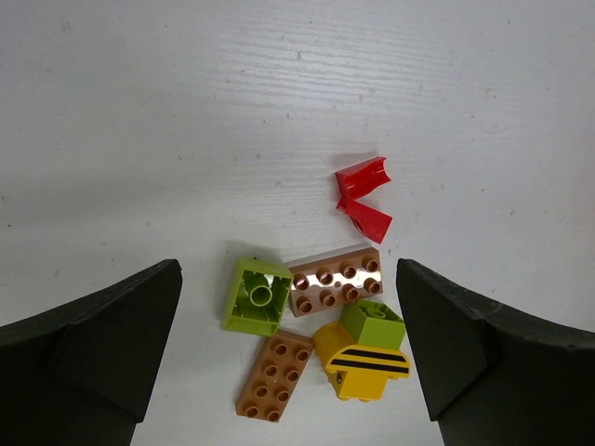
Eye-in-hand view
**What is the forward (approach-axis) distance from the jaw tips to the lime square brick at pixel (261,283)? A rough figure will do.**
Approx. 3 centimeters.

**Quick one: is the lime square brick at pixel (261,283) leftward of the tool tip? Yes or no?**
Yes.

